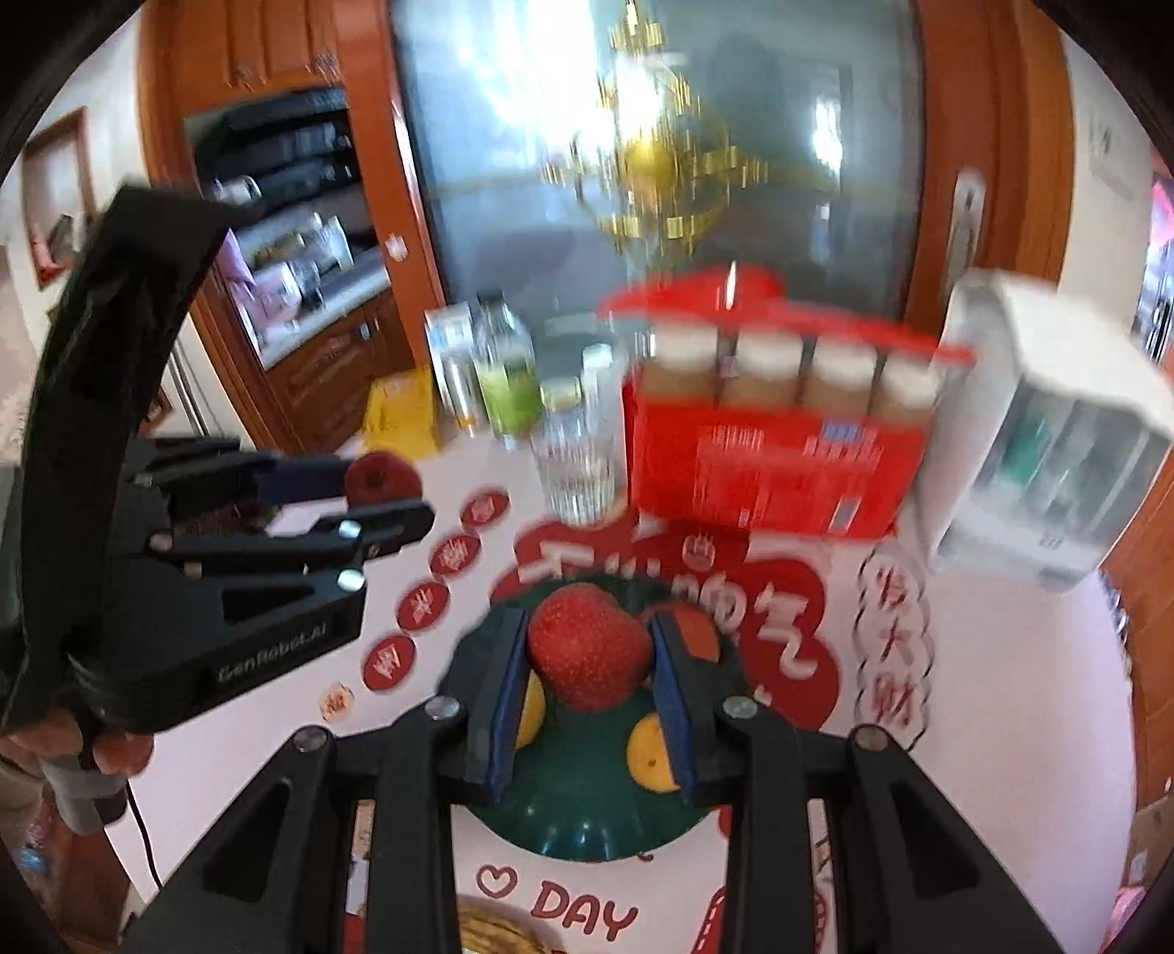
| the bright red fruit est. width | 1.2 in |
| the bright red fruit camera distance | 3.9 in |
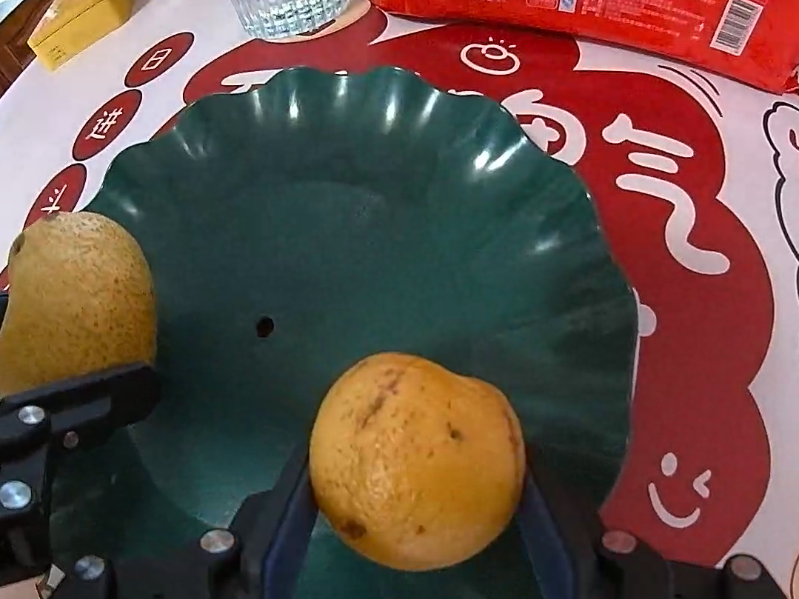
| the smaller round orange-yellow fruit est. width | 2.0 in |
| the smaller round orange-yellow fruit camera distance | 3.5 in |
